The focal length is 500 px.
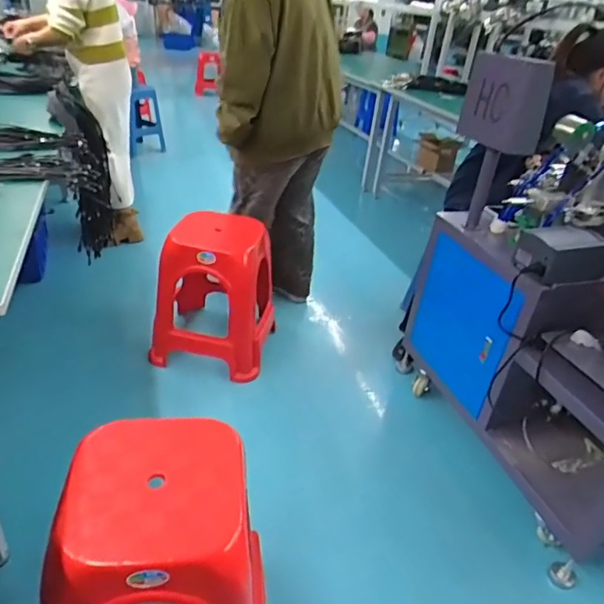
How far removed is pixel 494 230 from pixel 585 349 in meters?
0.501

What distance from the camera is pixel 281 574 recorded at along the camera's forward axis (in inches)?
66.07

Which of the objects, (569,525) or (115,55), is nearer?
(569,525)

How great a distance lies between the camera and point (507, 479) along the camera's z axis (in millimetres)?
1467

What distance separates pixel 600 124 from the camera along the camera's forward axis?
5.062 feet

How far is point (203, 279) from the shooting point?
214.2 centimetres

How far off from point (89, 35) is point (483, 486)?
247.9cm

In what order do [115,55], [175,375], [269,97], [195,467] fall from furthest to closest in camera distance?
[115,55], [175,375], [269,97], [195,467]

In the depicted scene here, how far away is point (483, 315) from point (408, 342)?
46.4cm

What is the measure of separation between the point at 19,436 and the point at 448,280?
1.446 m

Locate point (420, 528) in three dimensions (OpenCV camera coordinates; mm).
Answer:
(377, 723, 1588)

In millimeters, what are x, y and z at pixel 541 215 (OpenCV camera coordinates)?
(680, -245, 1412)

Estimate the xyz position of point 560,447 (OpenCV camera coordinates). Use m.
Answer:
(0.791, 0.444, 1.518)

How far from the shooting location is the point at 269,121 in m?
1.754

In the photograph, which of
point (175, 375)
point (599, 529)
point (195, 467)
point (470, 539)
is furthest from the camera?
point (175, 375)

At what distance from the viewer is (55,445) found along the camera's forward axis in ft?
5.290

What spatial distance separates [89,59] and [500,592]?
8.780 ft

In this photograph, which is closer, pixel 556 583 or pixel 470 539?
pixel 556 583

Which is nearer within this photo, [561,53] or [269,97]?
[269,97]

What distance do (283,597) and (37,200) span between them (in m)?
1.425

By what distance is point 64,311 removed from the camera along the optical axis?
1.894 meters

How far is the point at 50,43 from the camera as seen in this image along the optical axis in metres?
2.267

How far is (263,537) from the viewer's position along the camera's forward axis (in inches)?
67.73
